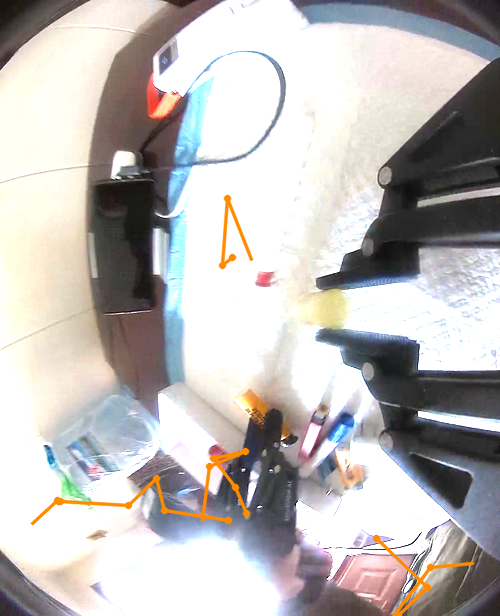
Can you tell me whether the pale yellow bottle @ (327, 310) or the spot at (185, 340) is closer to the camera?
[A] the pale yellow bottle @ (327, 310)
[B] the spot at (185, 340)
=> [A]
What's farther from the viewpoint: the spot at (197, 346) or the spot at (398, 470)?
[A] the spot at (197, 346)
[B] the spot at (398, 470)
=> [A]
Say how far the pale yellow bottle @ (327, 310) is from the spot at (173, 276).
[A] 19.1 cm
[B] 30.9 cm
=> [A]
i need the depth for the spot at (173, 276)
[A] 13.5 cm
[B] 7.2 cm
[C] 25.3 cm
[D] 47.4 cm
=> [C]
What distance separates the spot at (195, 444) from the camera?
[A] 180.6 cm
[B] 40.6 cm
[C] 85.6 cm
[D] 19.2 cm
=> [B]
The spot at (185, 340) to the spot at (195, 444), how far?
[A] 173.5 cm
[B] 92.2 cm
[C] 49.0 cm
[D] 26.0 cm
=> [D]
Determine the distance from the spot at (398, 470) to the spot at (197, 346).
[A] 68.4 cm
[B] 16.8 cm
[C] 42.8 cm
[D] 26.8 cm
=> [D]
